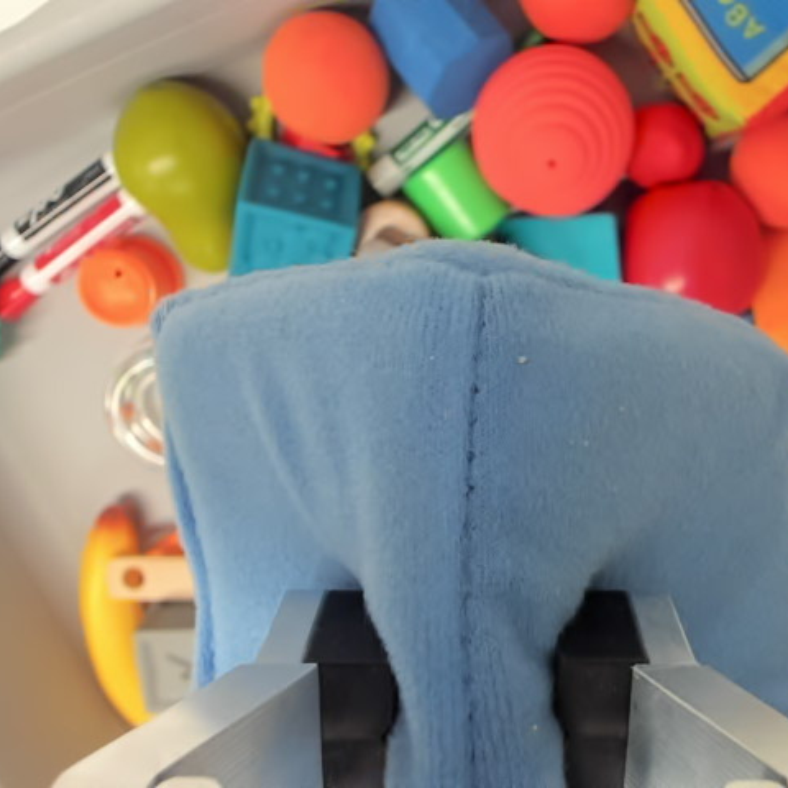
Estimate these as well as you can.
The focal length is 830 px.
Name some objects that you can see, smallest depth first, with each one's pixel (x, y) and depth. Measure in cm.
red ridged ball: [554, 125]; 38.1 cm
orange ball: [325, 73]; 39.0 cm
teal textured block: [293, 207]; 39.7 cm
green toy pear: [178, 150]; 41.1 cm
teal textured block: [590, 243]; 43.4 cm
orange ball: [120, 283]; 45.5 cm
yellow toy banana: [109, 624]; 51.2 cm

